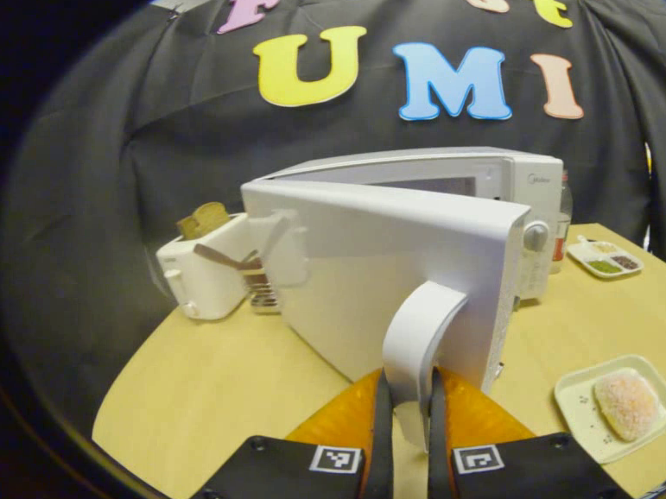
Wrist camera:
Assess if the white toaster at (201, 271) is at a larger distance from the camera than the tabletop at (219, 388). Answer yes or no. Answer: yes
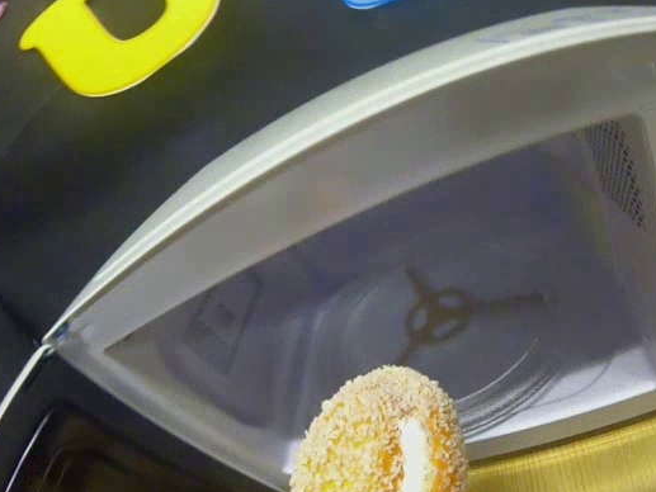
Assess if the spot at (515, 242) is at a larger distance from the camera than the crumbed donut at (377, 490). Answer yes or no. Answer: yes
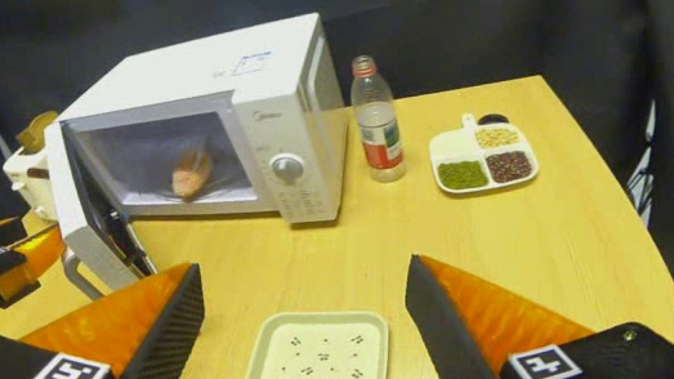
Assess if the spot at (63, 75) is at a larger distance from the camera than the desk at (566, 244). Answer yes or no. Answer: yes
